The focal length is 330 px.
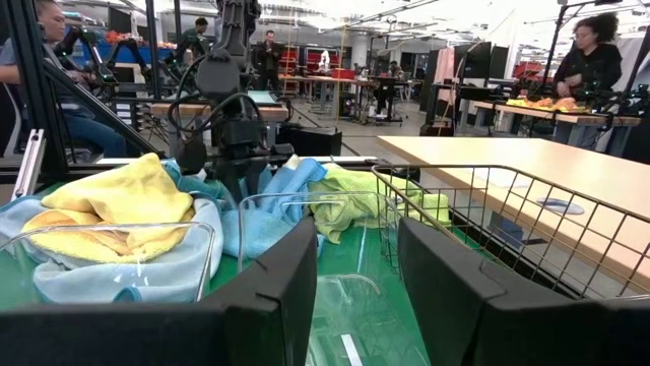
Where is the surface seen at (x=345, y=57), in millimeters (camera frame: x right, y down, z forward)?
(361, -2034, 5313)

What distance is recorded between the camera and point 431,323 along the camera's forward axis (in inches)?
3.20

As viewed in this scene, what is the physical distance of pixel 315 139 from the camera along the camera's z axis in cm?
261.5

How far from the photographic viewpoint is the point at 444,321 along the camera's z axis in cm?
7.4

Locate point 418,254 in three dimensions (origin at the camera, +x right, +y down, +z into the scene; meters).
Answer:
(0.025, 0.019, 0.087)

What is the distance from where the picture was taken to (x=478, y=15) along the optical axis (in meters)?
5.035

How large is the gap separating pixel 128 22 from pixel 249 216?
14.142 ft

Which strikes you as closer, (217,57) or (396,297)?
(396,297)

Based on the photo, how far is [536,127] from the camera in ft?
10.815

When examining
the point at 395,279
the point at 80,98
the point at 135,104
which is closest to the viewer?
the point at 395,279

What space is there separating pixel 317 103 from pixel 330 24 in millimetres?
1207

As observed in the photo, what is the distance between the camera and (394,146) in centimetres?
108.2

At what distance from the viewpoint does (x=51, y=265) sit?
37.6 centimetres

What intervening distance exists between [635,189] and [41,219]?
115.0cm

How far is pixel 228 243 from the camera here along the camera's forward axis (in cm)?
44.7

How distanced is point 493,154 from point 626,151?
2877 millimetres

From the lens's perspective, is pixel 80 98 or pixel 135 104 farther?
pixel 135 104

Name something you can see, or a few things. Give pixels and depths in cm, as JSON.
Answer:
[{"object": "tubs", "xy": [354, 244], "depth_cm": 50.3}]
